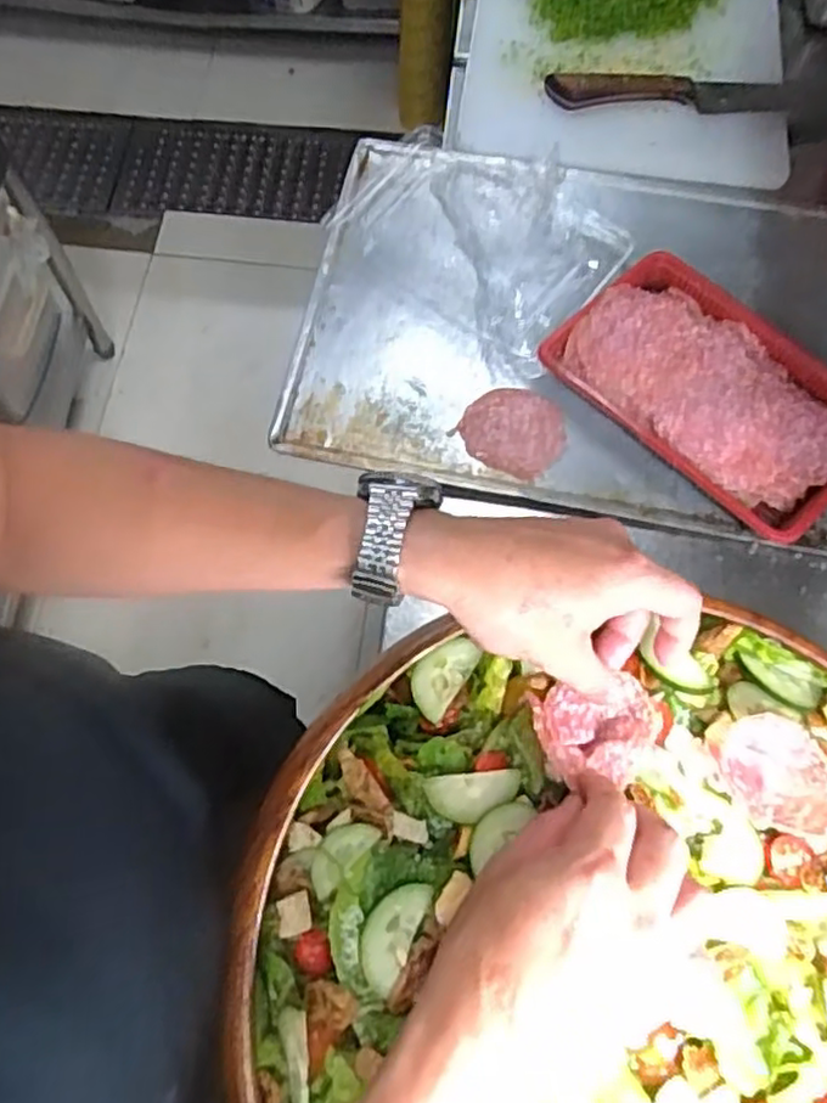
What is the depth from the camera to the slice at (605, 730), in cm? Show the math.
Edges: (534, 727), (662, 727)
Actual span parallel to the image plane: about 6.3 cm
Span in the image = 662 - 534 = 128 px
Focal length: about 780 px
Depth = focal length * actual span / span in the image = 780 * 6.3 / 128 = 38.4 cm
